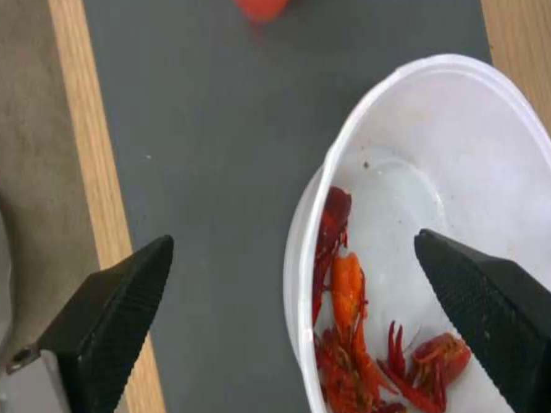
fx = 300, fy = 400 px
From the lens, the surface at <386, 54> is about 30 cm away.
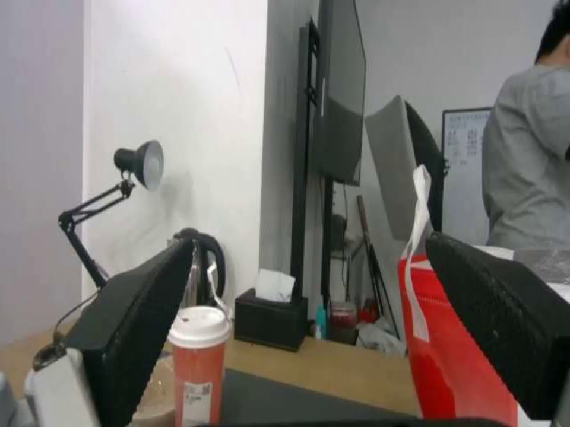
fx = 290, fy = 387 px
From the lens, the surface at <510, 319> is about 8 cm away.
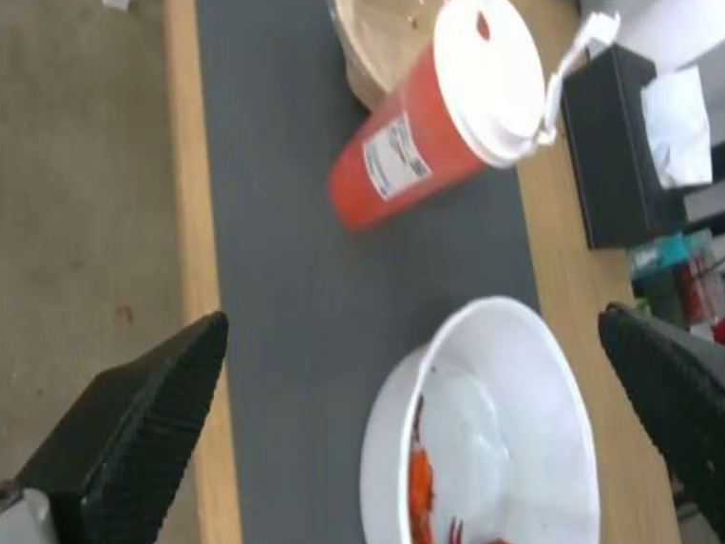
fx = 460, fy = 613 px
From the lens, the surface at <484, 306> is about 39 cm away.
